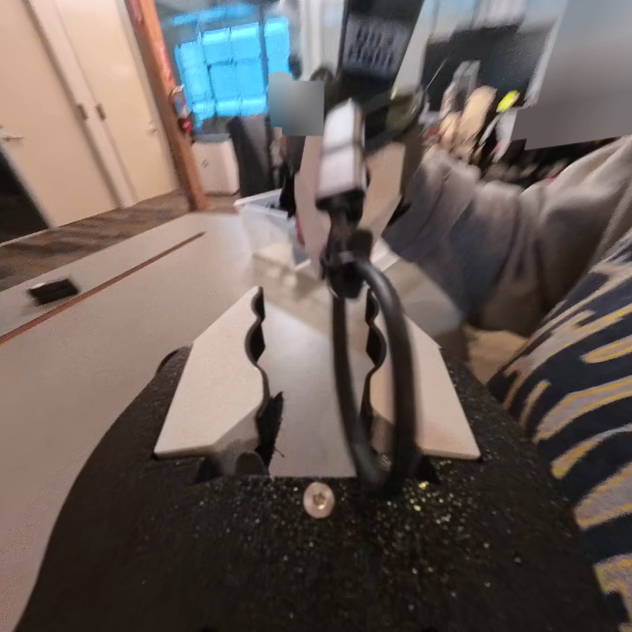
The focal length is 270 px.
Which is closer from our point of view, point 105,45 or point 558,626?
point 558,626

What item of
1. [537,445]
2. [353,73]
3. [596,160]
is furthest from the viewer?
[596,160]

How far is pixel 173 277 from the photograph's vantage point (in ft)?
1.615

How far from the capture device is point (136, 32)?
262.5 centimetres

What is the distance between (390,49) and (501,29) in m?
5.319

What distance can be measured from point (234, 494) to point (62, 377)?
369 mm

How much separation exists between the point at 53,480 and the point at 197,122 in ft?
18.859

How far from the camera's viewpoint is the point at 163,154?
14.633 ft

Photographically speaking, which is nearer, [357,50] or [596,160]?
[357,50]

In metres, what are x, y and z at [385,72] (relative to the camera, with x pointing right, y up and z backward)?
(0.049, 0.170, -0.185)

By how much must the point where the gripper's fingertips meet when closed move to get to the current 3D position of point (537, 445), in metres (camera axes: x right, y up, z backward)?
(0.135, -0.094, -0.009)

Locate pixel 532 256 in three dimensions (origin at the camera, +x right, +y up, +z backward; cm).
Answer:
(22.7, 6.2, -27.8)

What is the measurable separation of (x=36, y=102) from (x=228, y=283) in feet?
14.488

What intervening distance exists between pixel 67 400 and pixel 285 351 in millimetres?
228

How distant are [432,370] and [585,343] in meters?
0.148

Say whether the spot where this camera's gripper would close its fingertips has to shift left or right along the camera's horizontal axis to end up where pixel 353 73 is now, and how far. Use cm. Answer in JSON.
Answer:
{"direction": "right", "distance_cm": 2.7}

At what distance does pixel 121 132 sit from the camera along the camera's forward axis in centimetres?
374.9

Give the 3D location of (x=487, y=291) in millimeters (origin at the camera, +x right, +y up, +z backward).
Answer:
(199, 29, -309)

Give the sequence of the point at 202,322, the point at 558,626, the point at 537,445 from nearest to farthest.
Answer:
the point at 558,626 → the point at 537,445 → the point at 202,322

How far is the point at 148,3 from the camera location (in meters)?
2.533

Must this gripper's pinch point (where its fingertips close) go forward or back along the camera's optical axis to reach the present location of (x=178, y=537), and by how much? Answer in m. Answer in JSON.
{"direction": "back", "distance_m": 0.107}

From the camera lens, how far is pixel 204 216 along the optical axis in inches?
31.74

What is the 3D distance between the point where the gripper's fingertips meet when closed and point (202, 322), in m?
0.275

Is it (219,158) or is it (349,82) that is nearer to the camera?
(349,82)

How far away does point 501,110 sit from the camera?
339.1 centimetres

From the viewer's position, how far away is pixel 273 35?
13.548ft

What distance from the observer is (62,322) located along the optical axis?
387 millimetres
